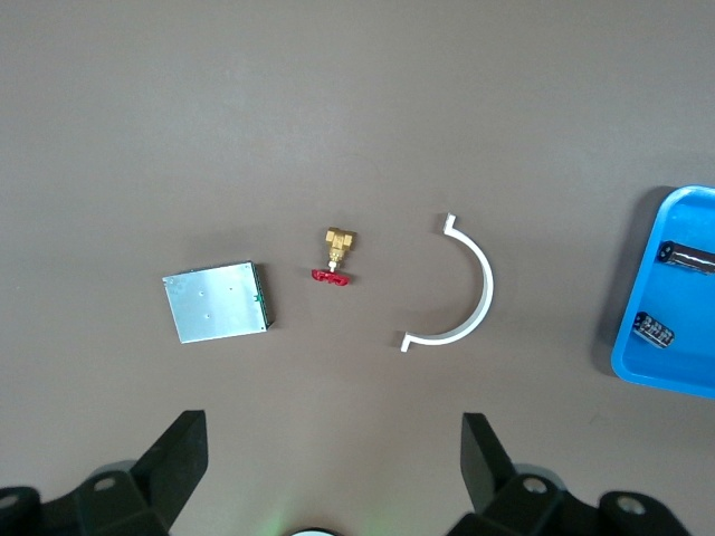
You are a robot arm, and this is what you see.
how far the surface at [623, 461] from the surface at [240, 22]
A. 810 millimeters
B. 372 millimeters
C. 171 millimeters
A
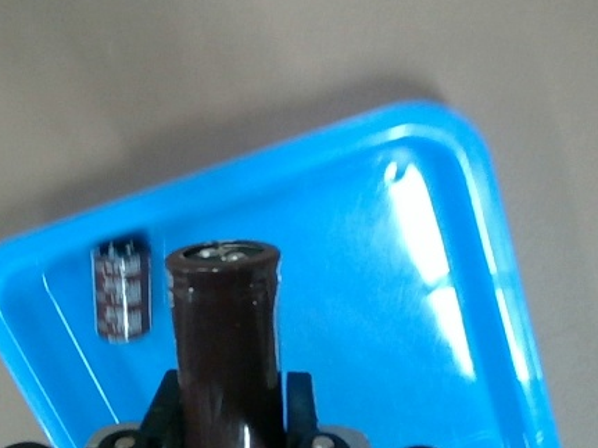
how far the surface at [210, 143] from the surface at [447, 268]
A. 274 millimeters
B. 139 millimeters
B
